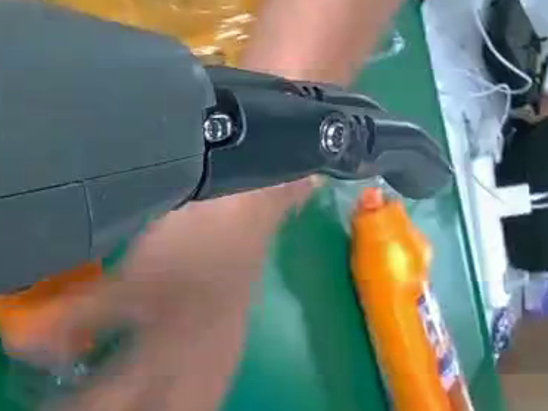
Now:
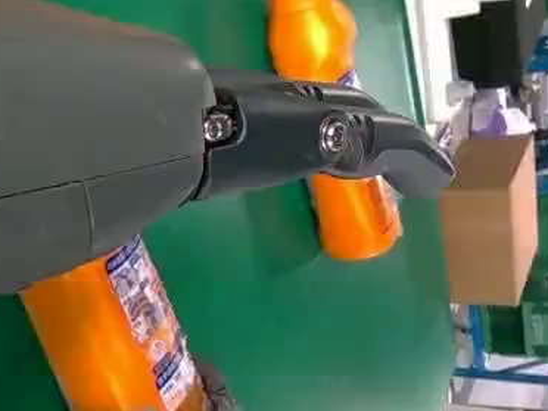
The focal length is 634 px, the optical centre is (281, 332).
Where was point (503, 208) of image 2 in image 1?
out of view
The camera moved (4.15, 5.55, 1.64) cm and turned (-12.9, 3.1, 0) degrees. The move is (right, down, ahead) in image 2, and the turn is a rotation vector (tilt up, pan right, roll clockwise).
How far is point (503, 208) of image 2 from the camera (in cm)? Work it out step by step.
Match in image 1: out of view, so can't triangulate
Depth by eye: about 87.6 cm
